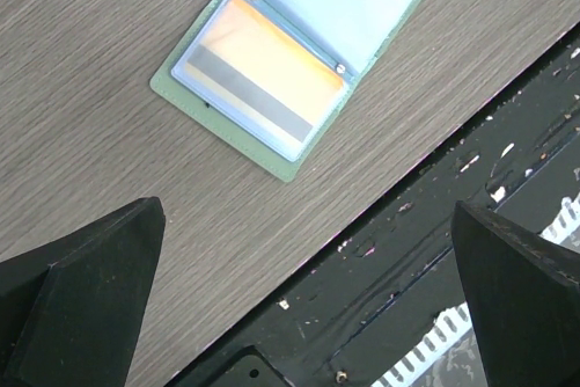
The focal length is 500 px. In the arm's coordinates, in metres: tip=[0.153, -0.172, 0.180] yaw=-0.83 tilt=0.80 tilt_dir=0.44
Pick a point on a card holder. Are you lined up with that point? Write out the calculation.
Card holder: at (283, 45)
Going straight down, the gripper lands at: (229, 145)
Gap right in the image: about 0.033 m
Gap up in the image: about 0.060 m
Image right, in the arm's axes = (cos(yaw), sin(yaw)) = (cos(-0.83), sin(-0.83)) = (0.675, -0.738)
Image up, in the arm's axes = (-sin(yaw), cos(yaw)) = (0.738, 0.675)
Move = gap right * image right + gap up * image up = 0.033 * (0.675, -0.738) + 0.060 * (0.738, 0.675) = (0.067, 0.016) m
Target = tip + move = (0.153, -0.172) + (0.067, 0.016) = (0.220, -0.156) m
Distance to move = sqrt(0.067^2 + 0.016^2) = 0.069 m
Lined up (within 0.02 m)? 0.069 >= 0.02, so no
